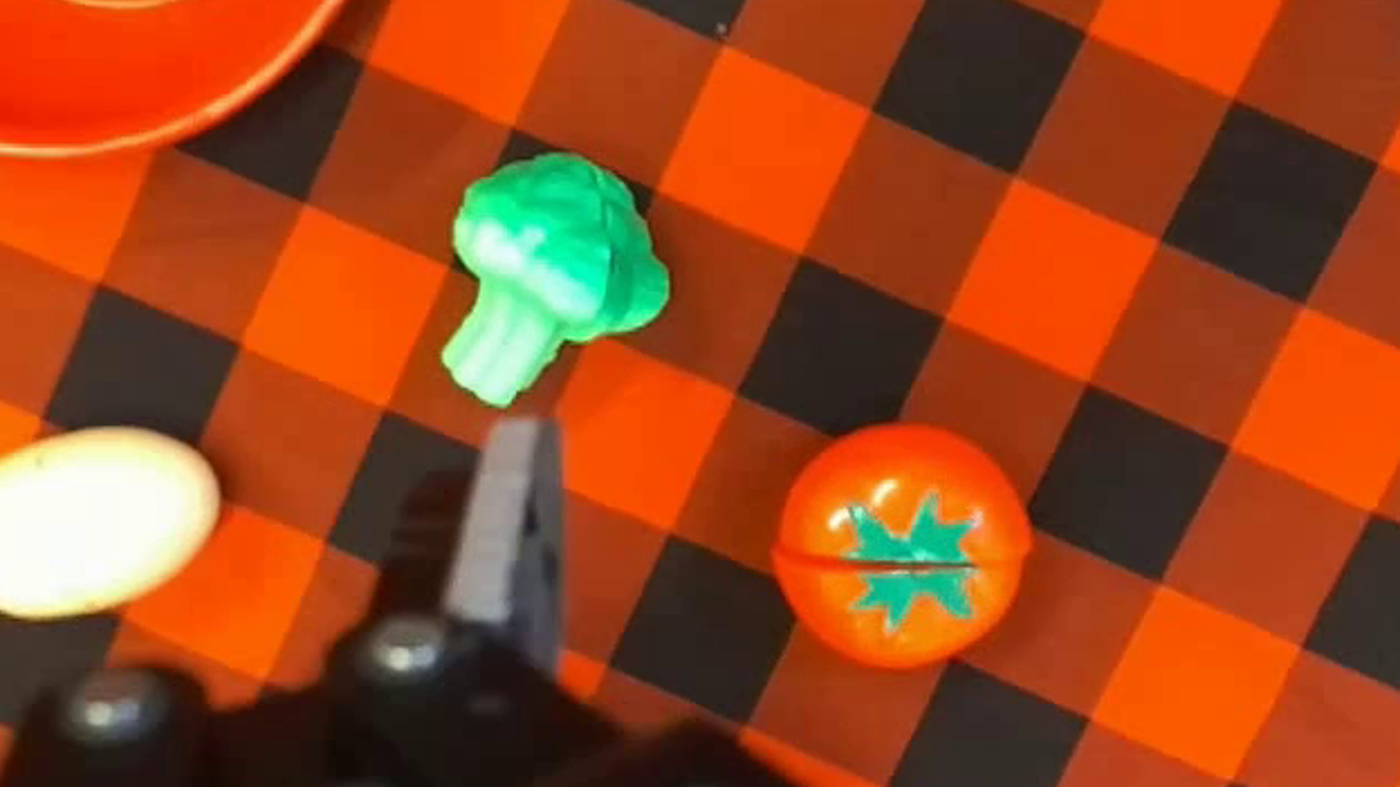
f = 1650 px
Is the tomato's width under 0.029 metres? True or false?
false
